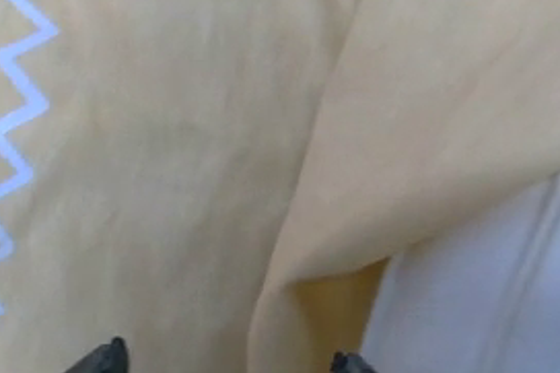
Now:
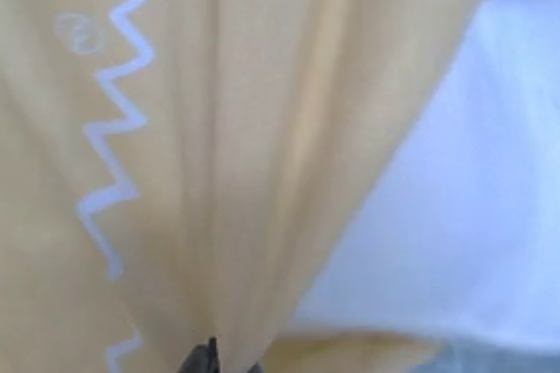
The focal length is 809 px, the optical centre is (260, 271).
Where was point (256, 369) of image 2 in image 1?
on the gripper
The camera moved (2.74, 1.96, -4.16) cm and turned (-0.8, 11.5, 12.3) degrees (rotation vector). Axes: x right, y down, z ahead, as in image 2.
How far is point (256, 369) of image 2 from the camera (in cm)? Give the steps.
Same point in image 1: it moves with the camera, so can't triangulate
Estimated depth ≈ 13.3 cm
